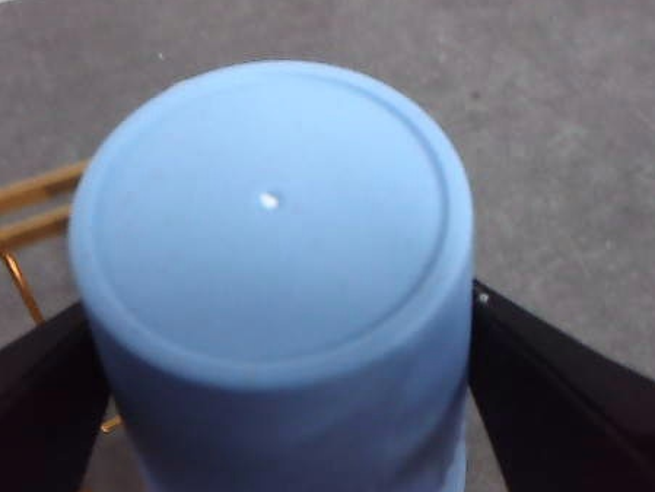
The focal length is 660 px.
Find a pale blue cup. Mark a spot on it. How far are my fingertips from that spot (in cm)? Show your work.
Where the fingertips would meet: pixel (289, 302), depth: about 13.3 cm
Pale blue cup: pixel (273, 218), depth: about 9.0 cm
Forward = object depth - fingertip depth = 9.0 - 13.3 = -4.3 cm
Right of the fingertips: about -0.2 cm
Down from the fingertips: about -2.0 cm
Distance = sqrt(forward^2 + right^2 + down^2) = sqrt((-4.3)^2 + (-0.2)^2 + (-2.0)^2) = 4.7 cm
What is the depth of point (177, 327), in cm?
8.2
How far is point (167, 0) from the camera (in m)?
0.55
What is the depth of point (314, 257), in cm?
8.7
